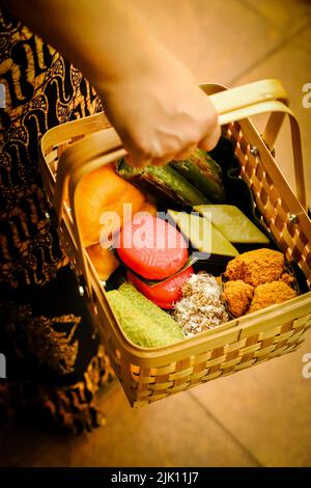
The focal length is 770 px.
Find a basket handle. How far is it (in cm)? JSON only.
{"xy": [226, 111], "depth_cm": 57.2}
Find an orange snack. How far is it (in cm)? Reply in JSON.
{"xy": [103, 201], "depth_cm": 69.7}
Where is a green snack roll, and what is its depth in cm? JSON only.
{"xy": [163, 183], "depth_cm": 72.2}
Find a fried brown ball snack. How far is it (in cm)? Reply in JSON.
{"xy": [256, 267], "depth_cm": 68.4}
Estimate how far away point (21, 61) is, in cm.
65.3
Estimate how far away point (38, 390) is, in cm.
99.1
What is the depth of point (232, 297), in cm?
67.3
